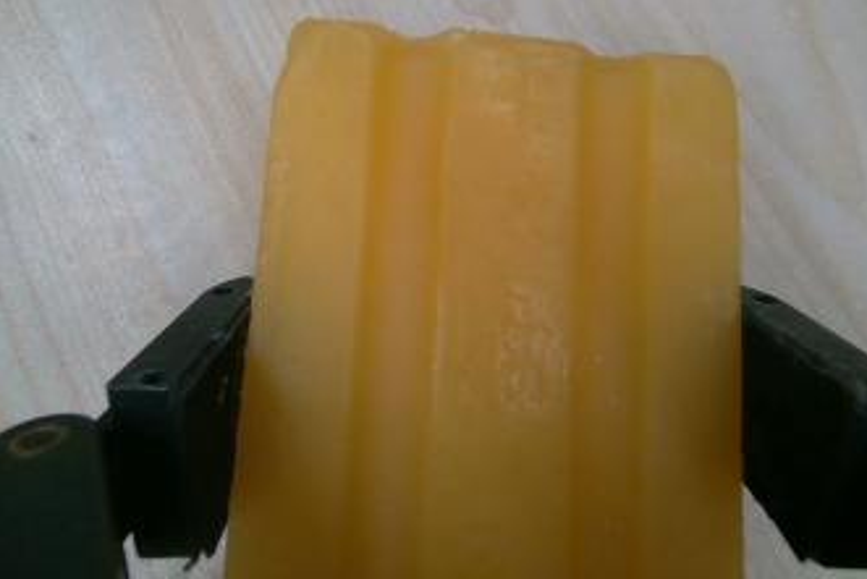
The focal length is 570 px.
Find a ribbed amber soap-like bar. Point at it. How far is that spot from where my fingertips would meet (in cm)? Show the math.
Where the fingertips would meet: at (471, 297), depth ≈ 11.2 cm
Ribbed amber soap-like bar: at (491, 428), depth ≈ 6.9 cm
Ahead = object depth − fingertip depth = 6.9 − 11.2 = -4.3 cm
Right of the fingertips ≈ -0.1 cm
Down from the fingertips ≈ 1.3 cm
Distance = √(ahead² + right² + down²) = √((-4.3)² + (-0.1)² + 1.3²) = 4.5 cm
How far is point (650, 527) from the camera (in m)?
0.07
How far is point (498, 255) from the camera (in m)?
0.07
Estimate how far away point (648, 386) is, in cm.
7.3
